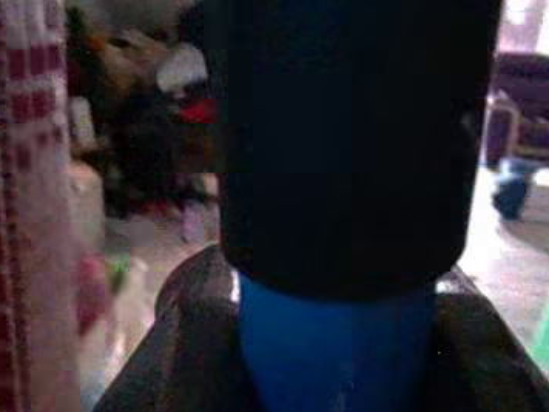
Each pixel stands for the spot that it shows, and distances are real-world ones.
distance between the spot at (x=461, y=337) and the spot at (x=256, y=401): 2.3 cm.
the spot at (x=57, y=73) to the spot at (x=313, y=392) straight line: 77.4 cm.
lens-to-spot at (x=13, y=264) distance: 68.1 cm.
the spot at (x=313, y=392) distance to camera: 6.4 cm.
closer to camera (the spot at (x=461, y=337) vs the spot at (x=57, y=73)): The spot at (x=461, y=337).
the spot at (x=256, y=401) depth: 6.6 cm.
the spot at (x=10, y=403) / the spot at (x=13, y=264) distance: 17.7 cm.
